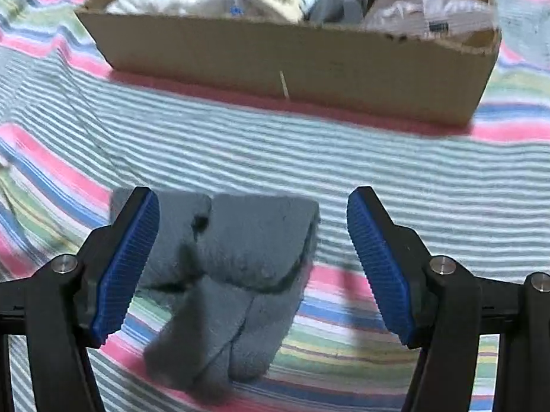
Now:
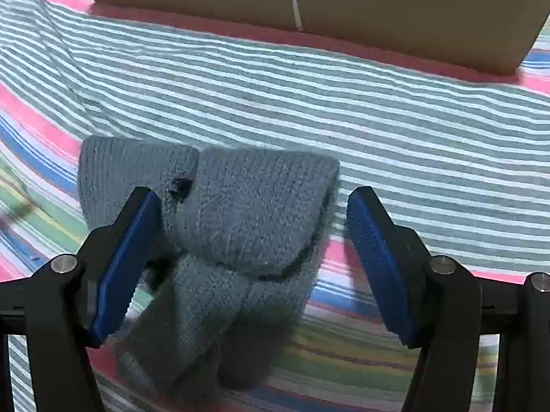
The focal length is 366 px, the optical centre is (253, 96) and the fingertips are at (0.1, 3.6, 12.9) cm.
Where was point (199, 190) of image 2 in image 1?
[212, 225]
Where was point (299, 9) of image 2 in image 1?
[286, 83]
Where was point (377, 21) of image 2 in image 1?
[348, 92]
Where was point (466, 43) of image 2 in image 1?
[422, 106]
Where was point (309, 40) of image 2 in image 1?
[294, 107]
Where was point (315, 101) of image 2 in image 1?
[299, 158]
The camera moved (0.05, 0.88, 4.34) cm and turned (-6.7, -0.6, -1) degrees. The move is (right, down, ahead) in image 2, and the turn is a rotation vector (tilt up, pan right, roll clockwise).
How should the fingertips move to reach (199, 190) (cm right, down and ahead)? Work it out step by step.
In image 1: (212, 225)
Lens distortion: small
Without the rotation = (212, 225) rotated by (6.7, 0.6, 1) degrees = (215, 178)
Disparity in x = 215 - 199 = 16 px
Pixels from centre = 215 - 253 = -38 px
Depth = (focal length * move right - pixels from centre * move ahead) / disparity = (366 * 0.05 - (-38) * 4.34) / 16 = (18.3 - (-164.92)) / 16 = 183.22 / 16 = 11.5 cm
Right of the camera = (x - centre x) * depth / focal length = (199 - 253) * 11.5 / 366 = -1.7 cm
Down from the camera = (y - centre y) * depth / focal length = (190 - 96) * 11.5 / 366 = 3.0 cm
From the fingertips = (right, down, depth) - fingertips = (-1.7, 3.0, 11.5) - (0.1, 3.6, 12.9) = (-1.8, -0.6, -1.4) cm
Between the fingers? yes
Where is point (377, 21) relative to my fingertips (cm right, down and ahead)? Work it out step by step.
In image 1: (348, 92)
Lens distortion: too large to triangulate
Depth by eye: about 14.9 cm
Right of the camera: about 5.4 cm
Down from the camera: about -3.3 cm
From the fingertips = (right, down, depth) - fingertips = (5.4, -3.3, 14.9) - (0.1, 3.6, 12.9) = (5.3, -6.9, 2.0) cm
Between the fingers? no
